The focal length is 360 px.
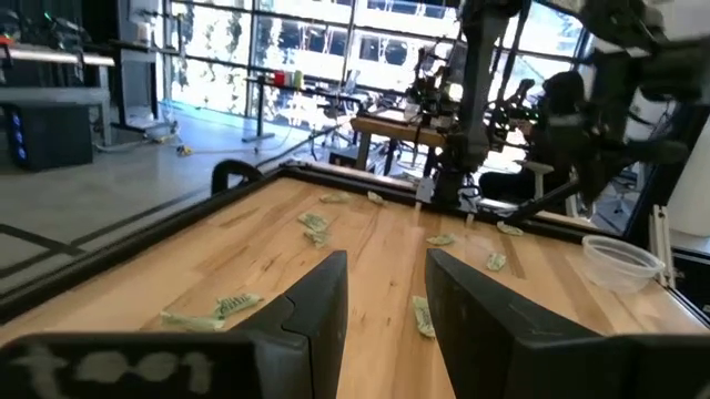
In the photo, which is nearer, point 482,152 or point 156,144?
point 482,152

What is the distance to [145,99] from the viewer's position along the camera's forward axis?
14.896ft

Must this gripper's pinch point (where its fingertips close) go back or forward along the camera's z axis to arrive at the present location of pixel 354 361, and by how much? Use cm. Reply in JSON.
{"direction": "forward", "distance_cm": 21.5}

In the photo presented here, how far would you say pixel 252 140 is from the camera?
14.851ft

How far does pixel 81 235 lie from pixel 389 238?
2256 mm

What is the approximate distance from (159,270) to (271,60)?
448.0 centimetres

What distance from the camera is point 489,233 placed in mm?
692

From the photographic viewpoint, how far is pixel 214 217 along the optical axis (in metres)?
0.555

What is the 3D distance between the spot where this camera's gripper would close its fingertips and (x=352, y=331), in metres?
0.275

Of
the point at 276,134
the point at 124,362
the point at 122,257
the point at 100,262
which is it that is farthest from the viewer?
the point at 276,134

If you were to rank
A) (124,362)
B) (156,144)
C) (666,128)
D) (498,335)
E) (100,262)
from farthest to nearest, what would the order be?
(156,144) → (666,128) → (100,262) → (498,335) → (124,362)

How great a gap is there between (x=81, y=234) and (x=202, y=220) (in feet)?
6.907

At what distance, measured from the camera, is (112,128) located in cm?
409.8

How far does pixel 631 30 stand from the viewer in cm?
45.1

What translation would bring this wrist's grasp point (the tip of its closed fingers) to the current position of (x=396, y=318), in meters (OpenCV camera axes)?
(0.032, 0.107, 0.283)

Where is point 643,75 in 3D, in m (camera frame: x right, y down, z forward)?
(0.361, -0.162, 0.449)

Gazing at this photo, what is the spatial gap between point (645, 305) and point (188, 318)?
60.9cm

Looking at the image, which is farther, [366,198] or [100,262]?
[366,198]

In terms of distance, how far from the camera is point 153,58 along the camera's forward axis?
4416 millimetres

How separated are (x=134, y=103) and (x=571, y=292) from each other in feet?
16.855

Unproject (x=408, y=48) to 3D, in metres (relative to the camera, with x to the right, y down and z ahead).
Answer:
(0.570, -1.742, 4.005)

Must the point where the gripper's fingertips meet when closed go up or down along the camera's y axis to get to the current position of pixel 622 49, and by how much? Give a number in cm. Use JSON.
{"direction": "up", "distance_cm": 22.6}

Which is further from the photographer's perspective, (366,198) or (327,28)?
(327,28)

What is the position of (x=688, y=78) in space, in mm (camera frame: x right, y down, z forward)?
(385, -147, 414)

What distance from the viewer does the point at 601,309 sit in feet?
1.587

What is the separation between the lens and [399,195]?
30.28 inches

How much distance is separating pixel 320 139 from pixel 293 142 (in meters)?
0.339
